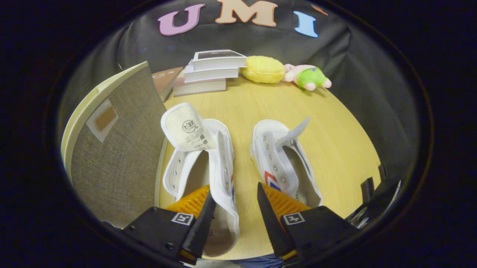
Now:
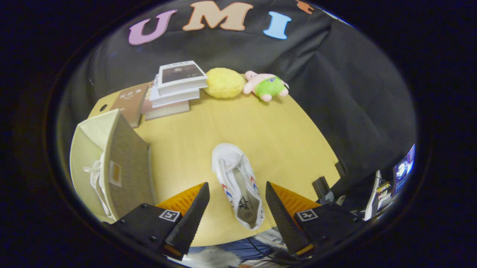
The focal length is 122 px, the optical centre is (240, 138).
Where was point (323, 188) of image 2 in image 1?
[370, 190]
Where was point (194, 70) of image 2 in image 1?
[232, 53]
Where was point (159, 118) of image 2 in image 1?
[190, 95]
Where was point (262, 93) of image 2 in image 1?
[305, 81]
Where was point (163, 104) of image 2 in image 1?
[197, 80]
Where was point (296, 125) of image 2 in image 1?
[341, 119]
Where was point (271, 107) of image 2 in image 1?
[314, 98]
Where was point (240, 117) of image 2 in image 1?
[284, 101]
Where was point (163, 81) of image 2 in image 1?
[199, 58]
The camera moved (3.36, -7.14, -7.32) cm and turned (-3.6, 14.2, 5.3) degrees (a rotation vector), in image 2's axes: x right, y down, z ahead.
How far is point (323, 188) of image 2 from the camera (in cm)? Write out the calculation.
Match in image 1: (370, 190)
Lens distortion: too large to triangulate
Depth ≈ 28.9 cm
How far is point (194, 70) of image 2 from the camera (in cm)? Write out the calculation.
Match in image 1: (232, 53)
Lens distortion: too large to triangulate
Depth ≈ 37.2 cm
